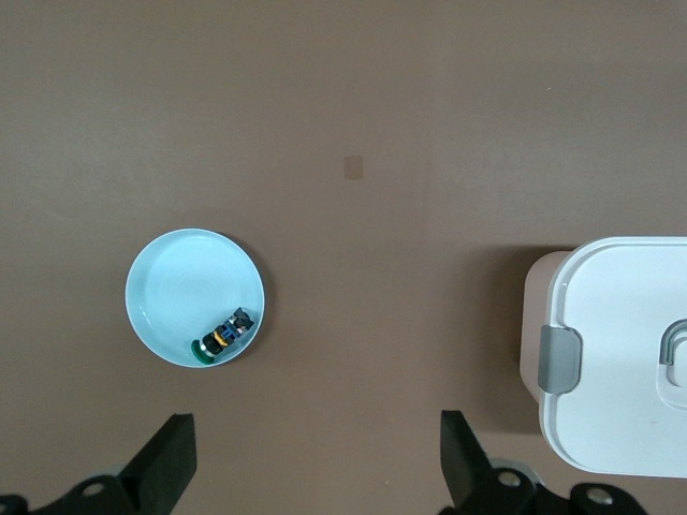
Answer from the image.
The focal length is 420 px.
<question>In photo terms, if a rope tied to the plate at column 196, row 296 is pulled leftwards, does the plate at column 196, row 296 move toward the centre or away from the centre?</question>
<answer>away from the centre</answer>
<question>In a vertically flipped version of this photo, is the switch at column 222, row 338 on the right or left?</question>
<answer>left</answer>
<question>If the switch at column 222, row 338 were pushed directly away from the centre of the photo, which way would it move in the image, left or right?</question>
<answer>left</answer>
